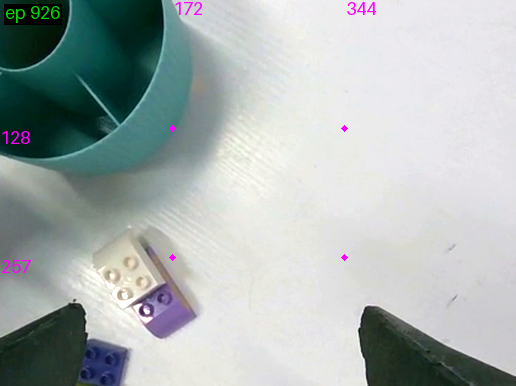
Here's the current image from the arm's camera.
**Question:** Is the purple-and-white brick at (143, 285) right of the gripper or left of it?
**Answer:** left

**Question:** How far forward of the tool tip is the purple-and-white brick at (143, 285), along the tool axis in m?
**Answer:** 0.113

